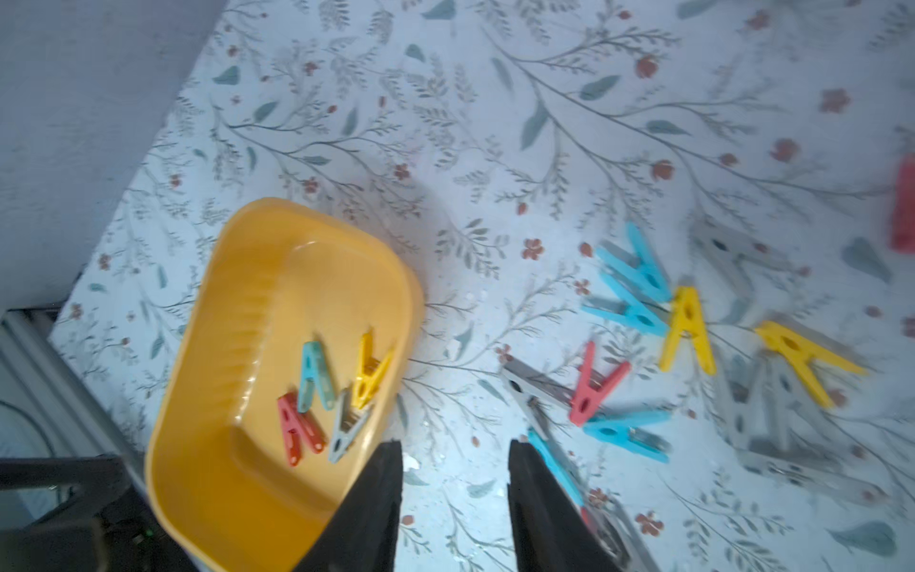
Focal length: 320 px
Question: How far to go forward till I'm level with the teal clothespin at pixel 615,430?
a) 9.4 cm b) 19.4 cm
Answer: a) 9.4 cm

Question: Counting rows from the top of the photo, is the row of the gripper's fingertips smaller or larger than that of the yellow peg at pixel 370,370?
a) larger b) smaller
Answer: a) larger

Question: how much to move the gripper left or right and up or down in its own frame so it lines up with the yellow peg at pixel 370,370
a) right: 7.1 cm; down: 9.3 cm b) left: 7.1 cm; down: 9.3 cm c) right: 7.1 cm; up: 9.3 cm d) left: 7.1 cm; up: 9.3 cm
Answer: b) left: 7.1 cm; down: 9.3 cm

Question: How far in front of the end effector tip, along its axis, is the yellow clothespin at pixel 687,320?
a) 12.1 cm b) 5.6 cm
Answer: a) 12.1 cm

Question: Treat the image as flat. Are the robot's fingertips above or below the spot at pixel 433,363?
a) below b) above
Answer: a) below

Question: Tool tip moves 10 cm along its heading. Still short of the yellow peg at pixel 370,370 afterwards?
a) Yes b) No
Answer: a) Yes

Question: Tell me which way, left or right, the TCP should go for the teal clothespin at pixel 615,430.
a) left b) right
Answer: b) right

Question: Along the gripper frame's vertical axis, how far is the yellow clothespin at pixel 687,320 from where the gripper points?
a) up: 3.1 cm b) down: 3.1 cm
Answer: b) down: 3.1 cm

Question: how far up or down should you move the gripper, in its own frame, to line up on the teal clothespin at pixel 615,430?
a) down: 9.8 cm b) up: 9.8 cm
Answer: a) down: 9.8 cm

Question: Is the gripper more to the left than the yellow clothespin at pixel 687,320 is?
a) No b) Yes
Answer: b) Yes

